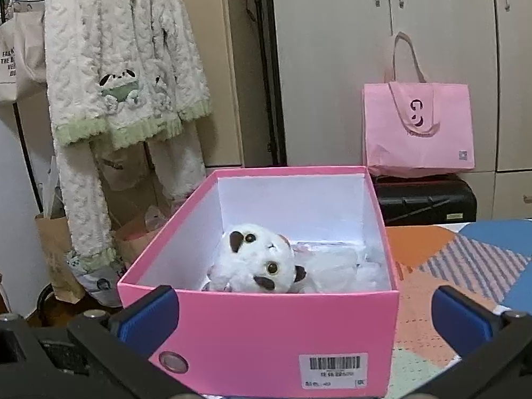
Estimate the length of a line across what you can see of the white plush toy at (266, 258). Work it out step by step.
Physical size ≈ 6.7 cm
Endpoints: (216, 256), (294, 260)
Size in the image = √((294 − 216)² + (260 − 256)²) = 78 px
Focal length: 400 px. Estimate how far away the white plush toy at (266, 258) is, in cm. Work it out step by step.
Distance from the camera = focal length × physical size ÷ size in the image = 400 × 6.7 ÷ 78 = 34.4 cm
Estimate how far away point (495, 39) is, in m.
1.08
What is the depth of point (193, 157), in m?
1.33
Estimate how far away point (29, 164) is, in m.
1.26
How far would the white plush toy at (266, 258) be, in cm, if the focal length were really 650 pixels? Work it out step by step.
Distance from the camera = focal length × physical size ÷ size in the image = 650 × 6.7 ÷ 78 = 55.8 cm
